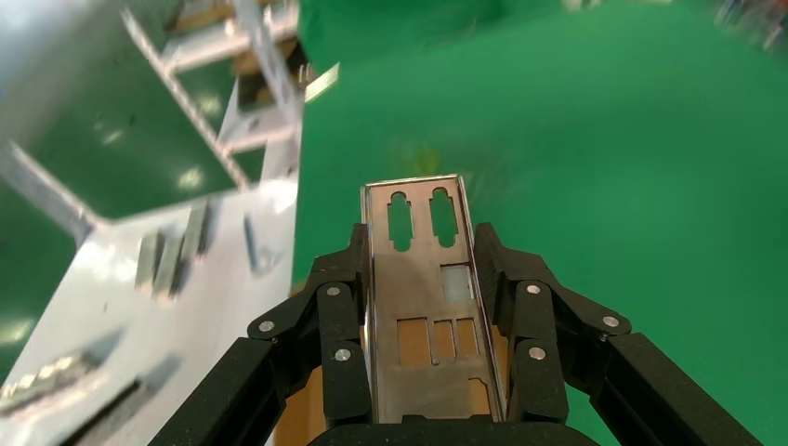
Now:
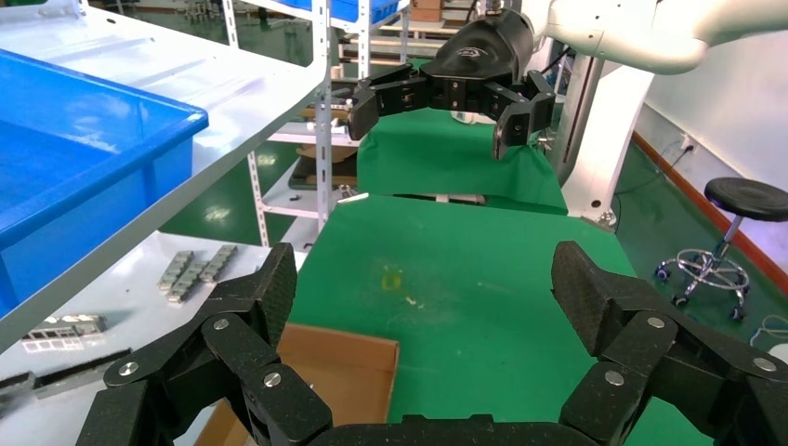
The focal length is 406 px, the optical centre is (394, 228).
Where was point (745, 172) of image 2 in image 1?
out of view
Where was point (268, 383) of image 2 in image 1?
on the gripper
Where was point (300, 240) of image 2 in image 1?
[282, 165]
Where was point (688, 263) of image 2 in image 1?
hidden
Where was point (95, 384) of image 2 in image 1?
[118, 434]
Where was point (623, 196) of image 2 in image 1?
out of view
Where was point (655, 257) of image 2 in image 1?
hidden
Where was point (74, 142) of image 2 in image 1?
out of view
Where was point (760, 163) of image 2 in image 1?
out of view
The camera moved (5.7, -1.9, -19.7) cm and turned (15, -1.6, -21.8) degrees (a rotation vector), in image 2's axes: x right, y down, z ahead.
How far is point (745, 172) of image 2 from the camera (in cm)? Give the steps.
Same point in image 1: out of view, so can't triangulate
Depth by eye ≈ 229.3 cm
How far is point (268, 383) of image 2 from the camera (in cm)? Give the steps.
Same point in image 1: it moves with the camera, so can't triangulate
Depth by eye ≈ 8.7 cm
